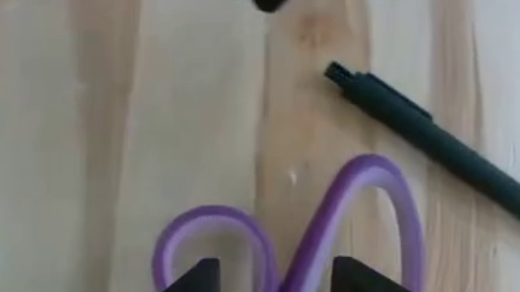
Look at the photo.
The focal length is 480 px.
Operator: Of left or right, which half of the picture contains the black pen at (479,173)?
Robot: right
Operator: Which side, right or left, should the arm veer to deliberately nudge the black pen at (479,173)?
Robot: right
